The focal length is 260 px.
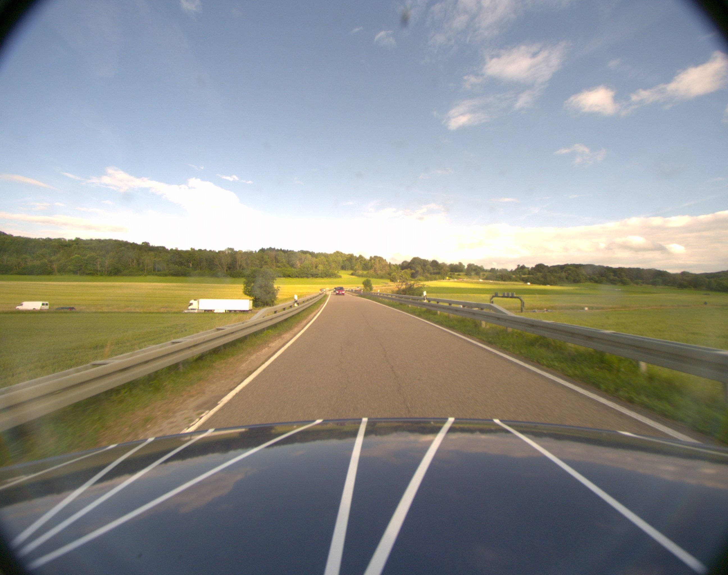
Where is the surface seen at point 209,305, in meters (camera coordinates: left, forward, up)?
(43.56, 71.18, -4.26)

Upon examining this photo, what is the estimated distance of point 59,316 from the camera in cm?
5200

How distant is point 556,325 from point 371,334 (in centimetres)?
4798

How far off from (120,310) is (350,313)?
2899 inches

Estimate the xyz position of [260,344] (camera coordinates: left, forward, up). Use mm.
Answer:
(3097, 7539, -1603)

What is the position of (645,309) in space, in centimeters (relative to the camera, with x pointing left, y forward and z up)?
(-8023, 7316, -542)

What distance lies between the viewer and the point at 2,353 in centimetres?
2402

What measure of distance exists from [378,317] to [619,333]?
134ft

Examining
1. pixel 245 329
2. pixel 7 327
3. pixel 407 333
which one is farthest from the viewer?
pixel 7 327

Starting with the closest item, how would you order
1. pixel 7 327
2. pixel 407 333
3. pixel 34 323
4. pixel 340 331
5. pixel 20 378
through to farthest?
pixel 407 333, pixel 340 331, pixel 20 378, pixel 7 327, pixel 34 323

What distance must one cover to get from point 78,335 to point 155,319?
15.2 meters

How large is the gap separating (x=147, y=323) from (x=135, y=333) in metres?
12.4

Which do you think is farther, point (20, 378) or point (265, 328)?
point (20, 378)

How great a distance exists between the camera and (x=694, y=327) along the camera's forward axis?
39501 mm

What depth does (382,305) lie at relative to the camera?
76.5 ft

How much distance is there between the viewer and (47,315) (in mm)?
52424

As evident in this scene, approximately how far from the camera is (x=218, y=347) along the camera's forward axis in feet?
17.2

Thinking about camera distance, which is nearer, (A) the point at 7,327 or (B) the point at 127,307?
(A) the point at 7,327

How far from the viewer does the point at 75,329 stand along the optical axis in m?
38.1

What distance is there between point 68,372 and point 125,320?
3684 cm

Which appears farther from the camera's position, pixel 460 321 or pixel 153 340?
pixel 153 340

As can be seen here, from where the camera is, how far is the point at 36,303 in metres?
68.1

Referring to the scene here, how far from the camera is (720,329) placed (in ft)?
122
